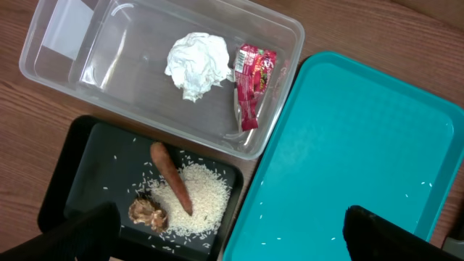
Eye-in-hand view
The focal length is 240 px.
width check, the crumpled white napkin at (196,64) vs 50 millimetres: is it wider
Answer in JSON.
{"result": true}
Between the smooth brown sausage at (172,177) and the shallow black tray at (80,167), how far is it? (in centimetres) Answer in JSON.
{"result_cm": 15.6}
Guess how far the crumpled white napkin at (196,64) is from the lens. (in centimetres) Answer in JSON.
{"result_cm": 33.3}
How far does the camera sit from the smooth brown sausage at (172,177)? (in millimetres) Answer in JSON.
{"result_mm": 363}
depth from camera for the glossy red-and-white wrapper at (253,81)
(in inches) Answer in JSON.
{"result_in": 14.7}
